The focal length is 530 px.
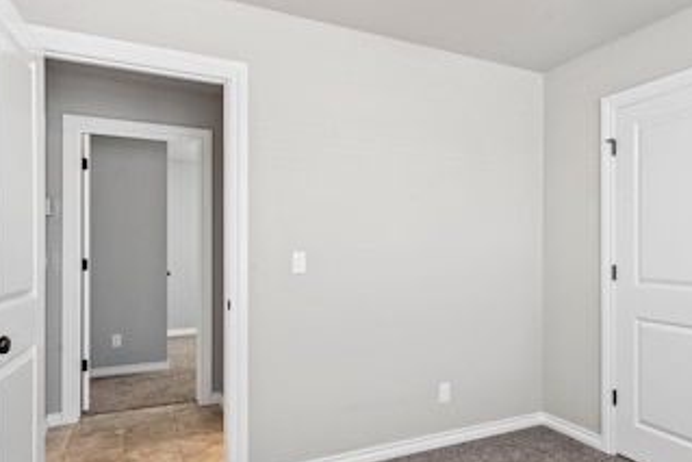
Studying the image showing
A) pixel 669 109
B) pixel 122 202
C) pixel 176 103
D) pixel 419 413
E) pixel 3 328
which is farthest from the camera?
pixel 122 202

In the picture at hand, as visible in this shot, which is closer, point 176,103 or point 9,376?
point 9,376

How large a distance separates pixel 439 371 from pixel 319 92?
1778 mm

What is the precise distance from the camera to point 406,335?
3.11m

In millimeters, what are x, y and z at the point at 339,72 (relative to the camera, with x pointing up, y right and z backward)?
(870, 2, -3015)

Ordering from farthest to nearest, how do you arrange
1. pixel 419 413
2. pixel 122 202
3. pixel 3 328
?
pixel 122 202 > pixel 419 413 > pixel 3 328

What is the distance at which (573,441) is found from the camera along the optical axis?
10.1 feet

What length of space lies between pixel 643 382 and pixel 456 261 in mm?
1278

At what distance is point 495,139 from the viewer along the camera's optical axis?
3402 millimetres

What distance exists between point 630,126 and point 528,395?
185 centimetres

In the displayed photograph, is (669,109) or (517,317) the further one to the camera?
(517,317)

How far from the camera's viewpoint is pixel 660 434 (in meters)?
2.56

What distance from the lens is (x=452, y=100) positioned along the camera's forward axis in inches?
130

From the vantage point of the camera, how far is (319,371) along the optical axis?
2.91 meters

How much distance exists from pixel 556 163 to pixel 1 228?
2949 millimetres

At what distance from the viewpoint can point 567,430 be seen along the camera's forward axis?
126 inches

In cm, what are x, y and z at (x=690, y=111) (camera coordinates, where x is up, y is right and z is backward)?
(60, 174, -244)

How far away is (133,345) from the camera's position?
5522mm

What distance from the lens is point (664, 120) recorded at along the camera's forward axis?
2.58 metres

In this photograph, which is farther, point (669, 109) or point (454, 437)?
point (454, 437)

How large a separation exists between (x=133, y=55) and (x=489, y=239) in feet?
7.19

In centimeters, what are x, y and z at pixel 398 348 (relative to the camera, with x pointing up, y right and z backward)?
(-70, 34, -309)

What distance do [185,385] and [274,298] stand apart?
2.66 meters
